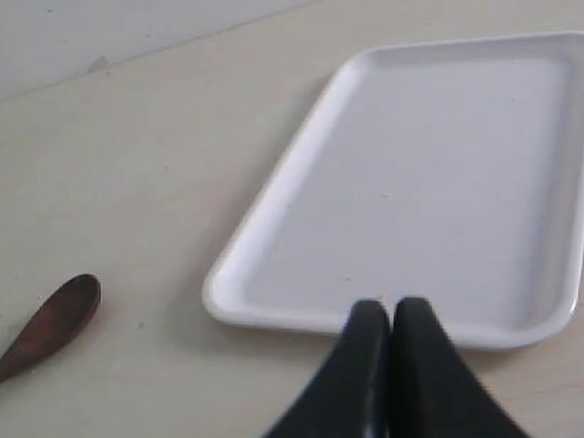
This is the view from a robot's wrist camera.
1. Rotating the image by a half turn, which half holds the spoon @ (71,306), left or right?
Right
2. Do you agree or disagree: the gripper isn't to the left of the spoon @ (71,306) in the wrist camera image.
Agree
